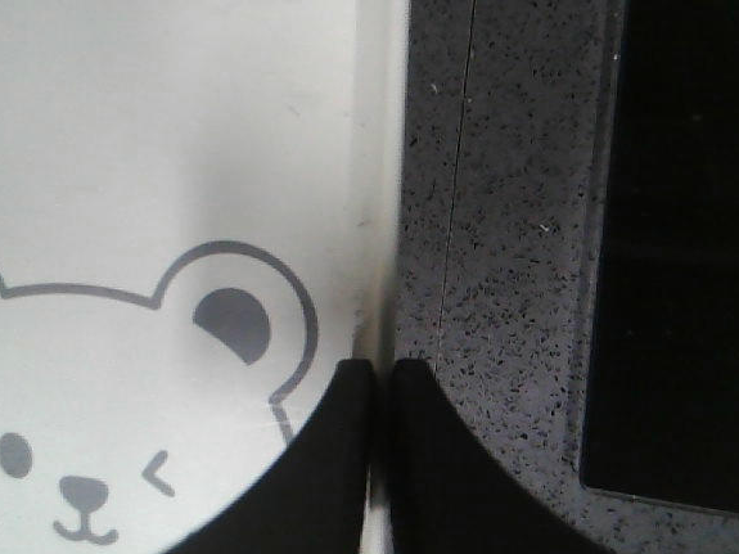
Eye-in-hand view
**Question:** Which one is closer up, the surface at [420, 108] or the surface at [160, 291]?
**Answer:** the surface at [160, 291]

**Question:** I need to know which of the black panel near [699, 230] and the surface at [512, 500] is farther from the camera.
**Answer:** the black panel near [699, 230]

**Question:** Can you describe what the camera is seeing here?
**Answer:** A pale, flat item with a grey cartoon animal face printed on it fills the left side, next to a dark grey speckled surface. A black rectangular item with a raised rim is on the right. Dark, blurry gripper tips poke in at the bottom, over the edge of the pale item.

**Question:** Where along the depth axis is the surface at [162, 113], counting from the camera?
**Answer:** 13.8cm

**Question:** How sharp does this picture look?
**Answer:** It's a bit soft and grainy, with the dark shape at the bottom especially blurry.

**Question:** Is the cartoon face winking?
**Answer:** Yes, one of its eyes is drawn as a wink.

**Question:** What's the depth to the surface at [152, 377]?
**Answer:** 14.9cm

